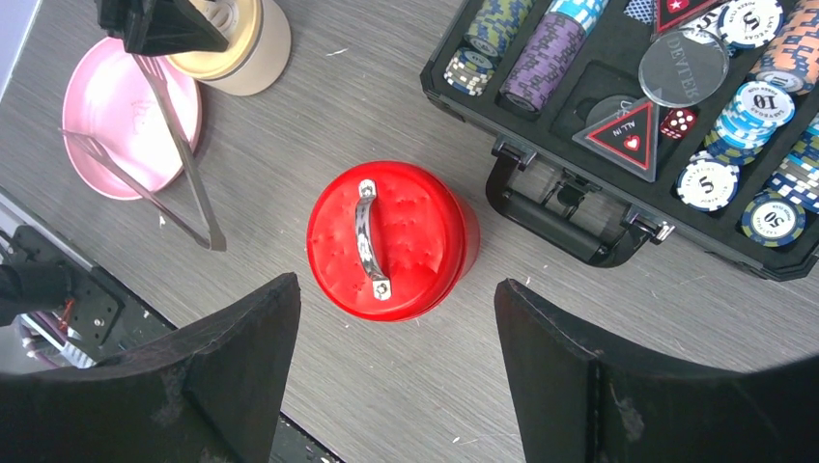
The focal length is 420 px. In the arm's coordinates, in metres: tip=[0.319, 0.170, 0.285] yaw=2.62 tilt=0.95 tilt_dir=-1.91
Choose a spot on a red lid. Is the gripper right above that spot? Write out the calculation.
Red lid: at (416, 221)
Spot straight below the gripper: (443, 274)
Gap right in the image ≈ -0.015 m
Gap up in the image ≈ 0.033 m
Image right, in the arm's axes = (cos(yaw), sin(yaw)) = (cos(2.62), sin(2.62)) = (-0.867, 0.498)
Image up, in the arm's axes = (-sin(yaw), cos(yaw)) = (-0.498, -0.867)
Move = gap right × image right + gap up × image up = -0.015 × (-0.867, 0.498) + 0.033 × (-0.498, -0.867) = (-0.003, -0.036) m
New position = tip + move = (0.319, 0.170) + (-0.003, -0.036) = (0.316, 0.134) m
Length of the move = √((-0.003)² + (-0.036)²) = 0.036 m
Lined up (within 0.02 m)? 0.036 ≥ 0.02, so no
